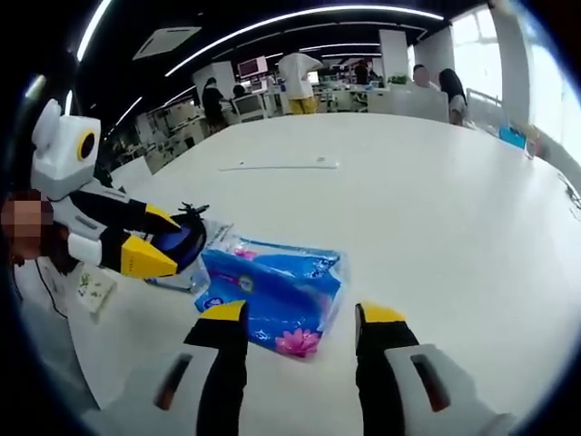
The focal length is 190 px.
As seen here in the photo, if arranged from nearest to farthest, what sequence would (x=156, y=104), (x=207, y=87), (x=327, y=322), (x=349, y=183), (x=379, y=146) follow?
(x=327, y=322) → (x=349, y=183) → (x=379, y=146) → (x=207, y=87) → (x=156, y=104)

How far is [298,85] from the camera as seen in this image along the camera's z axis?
1.980 meters

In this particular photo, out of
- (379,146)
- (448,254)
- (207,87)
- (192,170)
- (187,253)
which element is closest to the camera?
(448,254)

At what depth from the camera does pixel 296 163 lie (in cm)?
39.1

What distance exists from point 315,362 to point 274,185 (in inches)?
11.14

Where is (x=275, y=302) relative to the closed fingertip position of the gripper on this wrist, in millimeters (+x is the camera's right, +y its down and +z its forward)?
(-32, 16, 29)

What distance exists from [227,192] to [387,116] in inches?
28.37

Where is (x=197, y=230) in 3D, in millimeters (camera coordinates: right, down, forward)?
(-144, 13, 246)

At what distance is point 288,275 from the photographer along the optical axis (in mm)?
154

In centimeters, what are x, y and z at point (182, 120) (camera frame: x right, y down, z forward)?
(-326.9, -284.8, 412.9)

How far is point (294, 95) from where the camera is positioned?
2090mm

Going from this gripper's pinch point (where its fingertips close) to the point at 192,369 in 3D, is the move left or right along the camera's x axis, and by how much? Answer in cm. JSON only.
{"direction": "left", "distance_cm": 4.9}

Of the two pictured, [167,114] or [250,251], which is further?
[167,114]

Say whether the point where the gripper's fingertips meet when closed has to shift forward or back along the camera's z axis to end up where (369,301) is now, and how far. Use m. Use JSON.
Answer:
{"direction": "forward", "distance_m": 0.027}

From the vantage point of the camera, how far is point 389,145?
16.04 inches

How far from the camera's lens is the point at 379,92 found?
2.096 m

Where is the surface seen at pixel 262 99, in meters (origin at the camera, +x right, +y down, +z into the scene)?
(-0.543, -1.840, 2.439)

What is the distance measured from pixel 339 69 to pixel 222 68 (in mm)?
3157

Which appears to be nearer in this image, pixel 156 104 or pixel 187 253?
pixel 187 253

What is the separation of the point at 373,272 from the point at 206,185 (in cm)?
38.3

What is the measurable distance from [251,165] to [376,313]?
0.415 metres

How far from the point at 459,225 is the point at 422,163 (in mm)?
185

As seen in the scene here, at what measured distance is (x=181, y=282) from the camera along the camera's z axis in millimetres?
191

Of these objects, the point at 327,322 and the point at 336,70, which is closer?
the point at 327,322

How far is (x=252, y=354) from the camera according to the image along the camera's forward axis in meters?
0.132

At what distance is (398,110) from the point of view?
1.083 m

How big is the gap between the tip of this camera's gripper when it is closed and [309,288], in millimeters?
17
